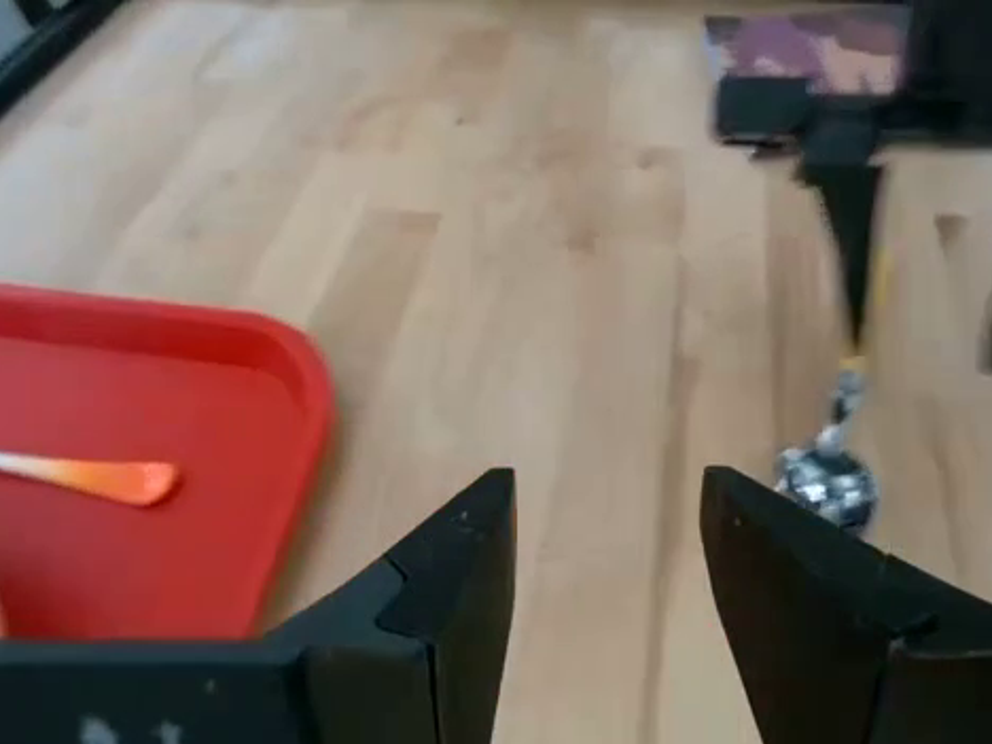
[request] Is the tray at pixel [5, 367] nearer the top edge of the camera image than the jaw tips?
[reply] yes
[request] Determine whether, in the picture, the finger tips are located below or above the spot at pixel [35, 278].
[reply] below
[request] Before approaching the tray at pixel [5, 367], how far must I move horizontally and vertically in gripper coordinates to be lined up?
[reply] left 0.295 m, down 0.058 m
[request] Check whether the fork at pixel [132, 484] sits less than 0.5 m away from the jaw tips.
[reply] yes
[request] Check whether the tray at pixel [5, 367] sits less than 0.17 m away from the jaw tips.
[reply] no
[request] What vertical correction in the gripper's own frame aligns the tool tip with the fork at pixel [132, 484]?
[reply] down 0.093 m
